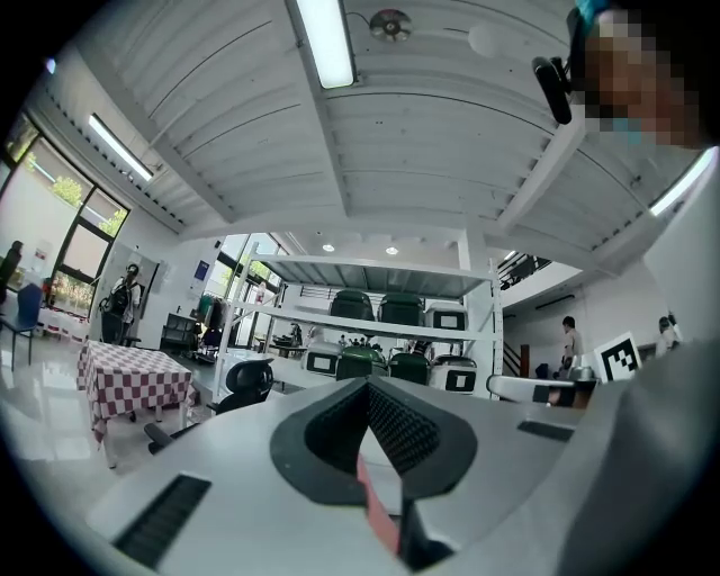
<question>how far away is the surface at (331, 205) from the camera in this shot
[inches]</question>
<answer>about 80.4 in</answer>
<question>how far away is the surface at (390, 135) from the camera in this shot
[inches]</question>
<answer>about 43.7 in</answer>
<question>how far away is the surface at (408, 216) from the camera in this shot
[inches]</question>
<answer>about 72.4 in</answer>
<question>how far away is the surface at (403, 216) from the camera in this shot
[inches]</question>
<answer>about 72.8 in</answer>
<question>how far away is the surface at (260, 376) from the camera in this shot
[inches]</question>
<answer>about 28.2 in</answer>
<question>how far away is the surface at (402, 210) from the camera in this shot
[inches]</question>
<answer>about 73.8 in</answer>
